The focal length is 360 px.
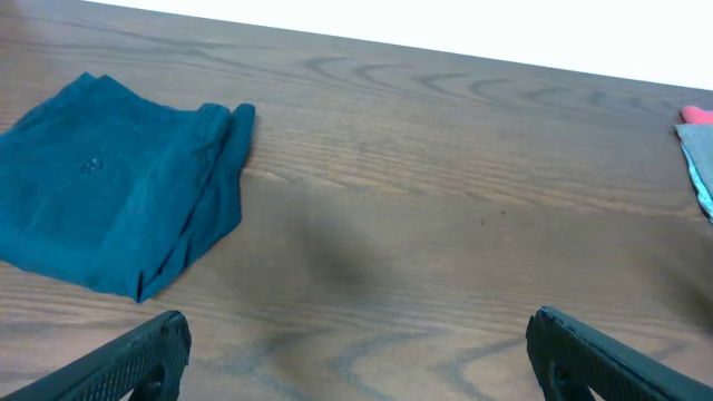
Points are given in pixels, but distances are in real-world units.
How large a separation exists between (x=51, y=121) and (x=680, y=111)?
3.335ft

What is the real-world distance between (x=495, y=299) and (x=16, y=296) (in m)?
0.488

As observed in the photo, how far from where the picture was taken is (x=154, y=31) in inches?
23.46

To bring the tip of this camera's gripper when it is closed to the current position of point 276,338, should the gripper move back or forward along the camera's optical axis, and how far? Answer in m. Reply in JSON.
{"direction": "forward", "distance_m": 0.260}

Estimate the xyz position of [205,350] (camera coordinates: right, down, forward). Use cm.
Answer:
(-14.5, 14.1, 34.0)

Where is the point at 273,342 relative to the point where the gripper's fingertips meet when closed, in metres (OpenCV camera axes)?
(-0.083, 0.105, 0.258)

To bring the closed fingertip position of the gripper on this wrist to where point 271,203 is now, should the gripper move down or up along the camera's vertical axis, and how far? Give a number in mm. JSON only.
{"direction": "up", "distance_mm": 31}

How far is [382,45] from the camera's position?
66.7cm

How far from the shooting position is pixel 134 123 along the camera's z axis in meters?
0.454

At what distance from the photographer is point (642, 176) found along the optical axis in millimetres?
569

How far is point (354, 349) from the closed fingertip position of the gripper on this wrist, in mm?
289

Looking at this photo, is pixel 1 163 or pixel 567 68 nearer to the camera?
pixel 1 163

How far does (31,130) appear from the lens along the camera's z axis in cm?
41.1

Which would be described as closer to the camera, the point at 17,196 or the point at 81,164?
the point at 17,196

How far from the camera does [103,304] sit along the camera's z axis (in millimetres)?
349

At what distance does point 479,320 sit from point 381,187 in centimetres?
19.9

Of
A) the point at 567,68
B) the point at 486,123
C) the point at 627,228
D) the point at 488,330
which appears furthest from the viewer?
the point at 567,68

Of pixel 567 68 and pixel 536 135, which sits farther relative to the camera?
pixel 567 68

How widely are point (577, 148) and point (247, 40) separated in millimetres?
579

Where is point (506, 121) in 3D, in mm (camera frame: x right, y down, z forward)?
(242, -131, 594)

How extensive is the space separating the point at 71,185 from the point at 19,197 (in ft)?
0.140

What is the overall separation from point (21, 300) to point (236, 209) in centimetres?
21.3

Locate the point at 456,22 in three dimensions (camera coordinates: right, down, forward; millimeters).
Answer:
(172, -316, 638)

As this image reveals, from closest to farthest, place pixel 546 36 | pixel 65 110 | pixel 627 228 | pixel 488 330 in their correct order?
pixel 488 330 < pixel 65 110 < pixel 627 228 < pixel 546 36

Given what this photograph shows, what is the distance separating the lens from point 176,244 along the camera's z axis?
362mm

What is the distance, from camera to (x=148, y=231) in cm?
34.5

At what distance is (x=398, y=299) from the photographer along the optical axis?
1.303ft
